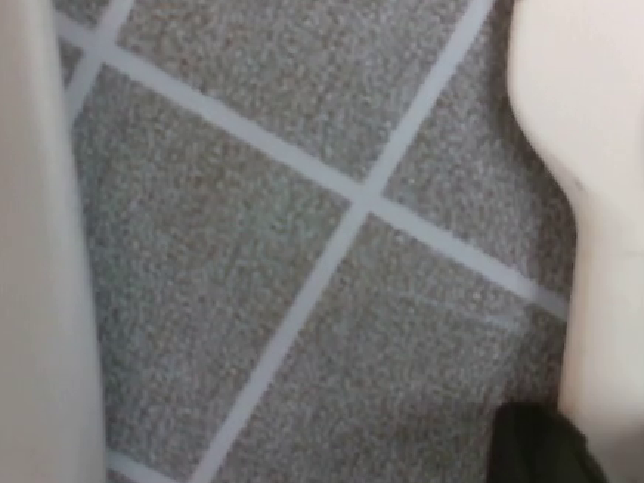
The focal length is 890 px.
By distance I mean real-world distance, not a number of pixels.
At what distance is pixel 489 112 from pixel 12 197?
2.44 inches

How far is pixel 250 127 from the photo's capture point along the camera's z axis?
0.388ft

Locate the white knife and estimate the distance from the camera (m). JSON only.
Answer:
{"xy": [619, 177], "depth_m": 0.117}

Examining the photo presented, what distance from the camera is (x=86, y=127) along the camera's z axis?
11.8 cm

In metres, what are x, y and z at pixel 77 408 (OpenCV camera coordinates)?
(-0.032, 0.022, 0.114)

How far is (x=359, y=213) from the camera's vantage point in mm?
121

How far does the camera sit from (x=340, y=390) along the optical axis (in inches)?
4.92

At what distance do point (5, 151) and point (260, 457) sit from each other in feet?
0.18

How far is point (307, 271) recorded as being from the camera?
122 millimetres

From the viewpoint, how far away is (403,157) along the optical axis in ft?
0.39

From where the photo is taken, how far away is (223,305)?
122 millimetres

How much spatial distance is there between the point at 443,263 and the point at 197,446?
43 millimetres

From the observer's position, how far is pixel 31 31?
105 mm

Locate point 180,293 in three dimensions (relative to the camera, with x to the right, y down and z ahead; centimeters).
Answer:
(-1.9, 0.7, 12.2)

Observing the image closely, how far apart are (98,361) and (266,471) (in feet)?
0.10
